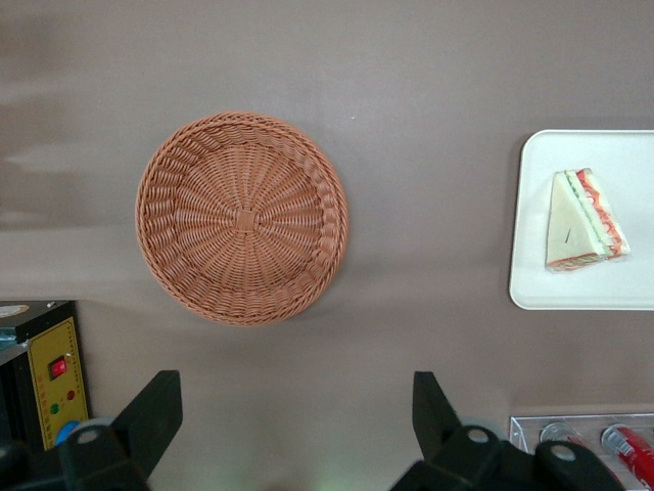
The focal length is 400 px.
Q: To center the gripper on the round reddish-brown wicker basket near x=242, y=216, go left or right? Answer in a sentence.
A: Relative to my fingers, the round reddish-brown wicker basket near x=242, y=216 is on my left.
Q: what's the forward distance to the round reddish-brown wicker basket near x=242, y=216 from the fingertips along the tool axis
A rough figure will do. Answer in a sentence.
A: The approach depth from the fingertips to the round reddish-brown wicker basket near x=242, y=216 is about 425 mm.
